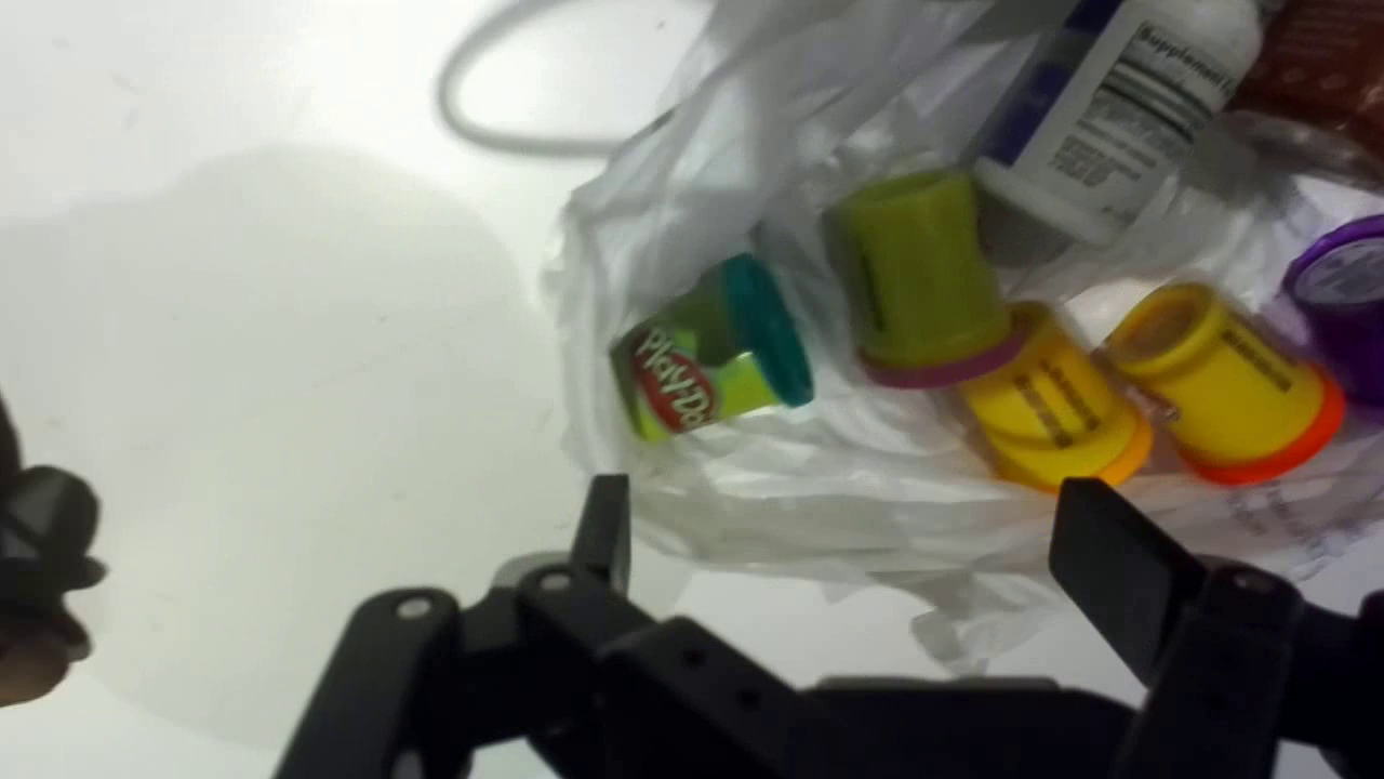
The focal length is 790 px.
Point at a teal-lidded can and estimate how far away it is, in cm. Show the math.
Position in the image: (703, 362)
Edges: (617, 387), (794, 321)
Size in pixels = √((794 - 617)² + (387 - 321)²) = 189 px
Real size ≈ 5.7 cm
Distance = focal length × real size / size in pixels = 790 × 5.7 / 189 = 23.8 cm
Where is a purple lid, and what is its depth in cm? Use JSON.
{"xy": [945, 371], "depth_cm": 22.7}
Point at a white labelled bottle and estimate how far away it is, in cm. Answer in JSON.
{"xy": [1136, 120], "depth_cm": 20.8}
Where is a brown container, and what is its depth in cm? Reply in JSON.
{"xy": [1334, 75], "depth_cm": 20.5}
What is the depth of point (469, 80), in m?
0.23
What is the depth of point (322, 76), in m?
0.23
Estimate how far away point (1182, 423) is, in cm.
24.5
